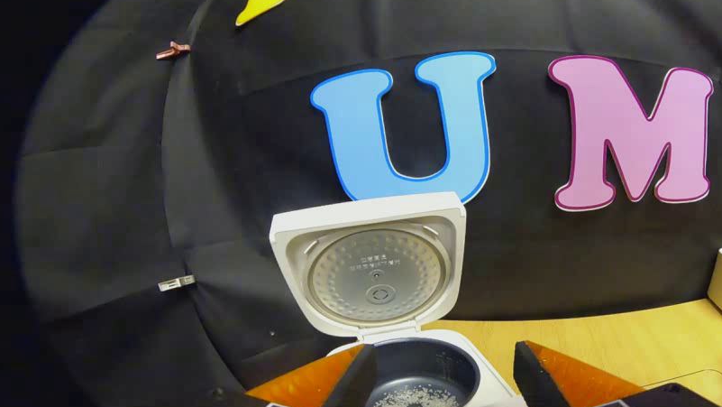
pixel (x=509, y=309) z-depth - 0.526 metres.
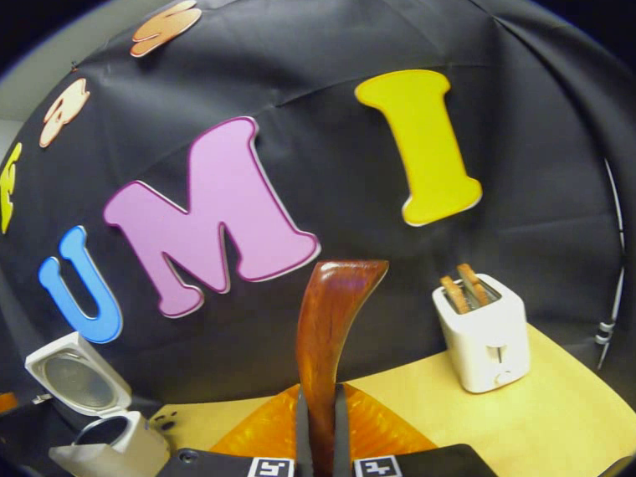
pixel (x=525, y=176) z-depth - 0.376 metres.
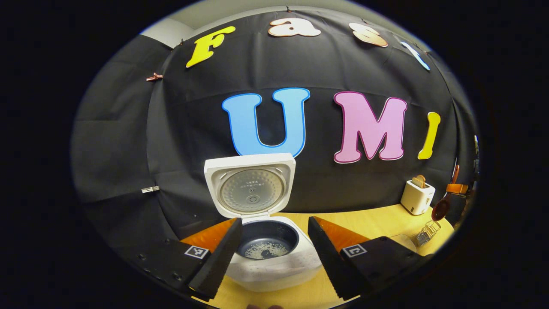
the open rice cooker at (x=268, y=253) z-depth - 0.351 metres.
